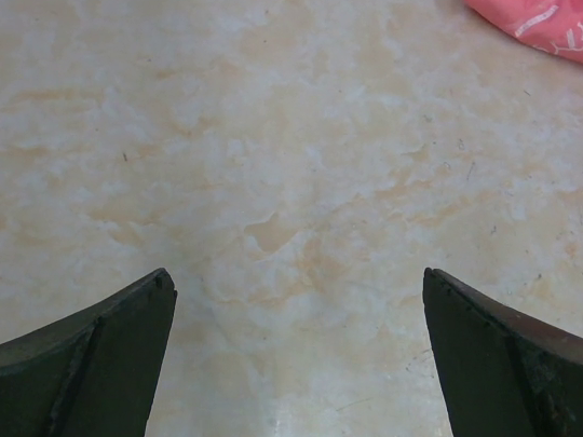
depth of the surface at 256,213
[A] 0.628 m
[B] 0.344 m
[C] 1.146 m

[B] 0.344 m

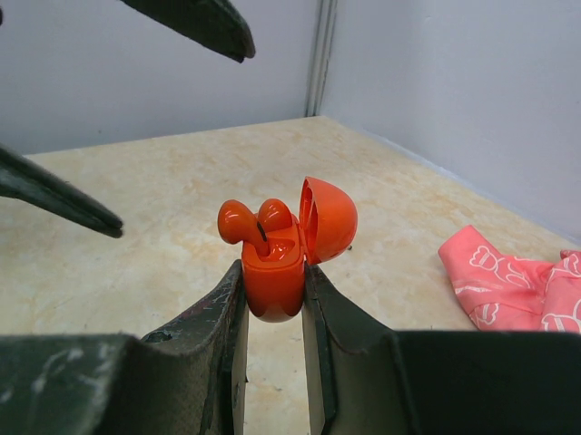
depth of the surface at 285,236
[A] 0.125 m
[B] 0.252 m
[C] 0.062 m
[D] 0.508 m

[A] 0.125 m

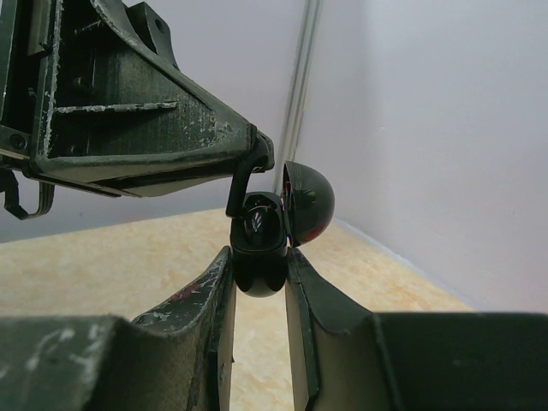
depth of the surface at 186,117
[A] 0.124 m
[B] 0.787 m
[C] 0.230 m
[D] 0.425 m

[A] 0.124 m

